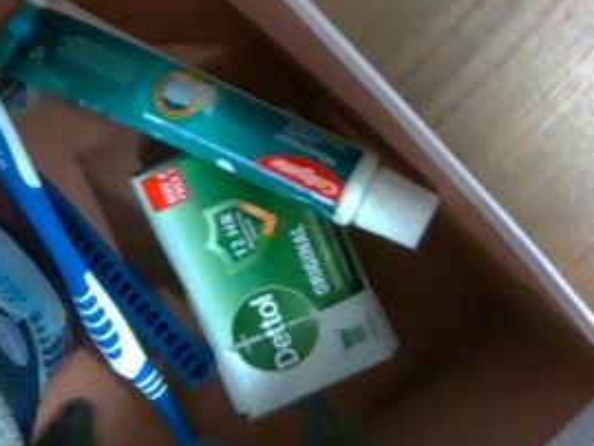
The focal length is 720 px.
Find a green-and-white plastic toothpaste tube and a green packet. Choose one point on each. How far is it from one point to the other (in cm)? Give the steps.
Green-and-white plastic toothpaste tube: pixel (58, 49), depth ≈ 22.3 cm
Green packet: pixel (299, 332), depth ≈ 22.4 cm
Difference in the image plane ≈ 11.6 cm
Depth difference = 22.4 - 22.3 = 0.1 cm
Total distance = √(difference in the image plane² + depth difference²) = √(11.6² + 0.1²) = 11.6 cm
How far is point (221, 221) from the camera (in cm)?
22.1
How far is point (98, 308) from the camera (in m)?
0.217
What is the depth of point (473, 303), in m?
0.249
